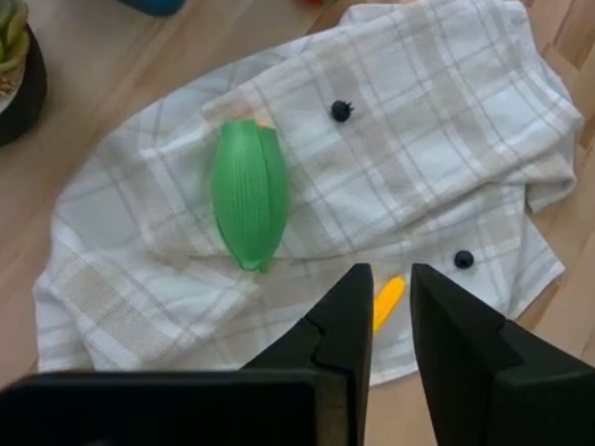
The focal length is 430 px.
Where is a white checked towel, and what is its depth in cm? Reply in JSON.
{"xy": [416, 176], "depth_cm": 32.7}
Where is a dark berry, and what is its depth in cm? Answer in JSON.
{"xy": [339, 110], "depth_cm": 29.9}
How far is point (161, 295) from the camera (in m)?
0.24
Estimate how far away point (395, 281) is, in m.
0.32
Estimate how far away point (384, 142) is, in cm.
31.9
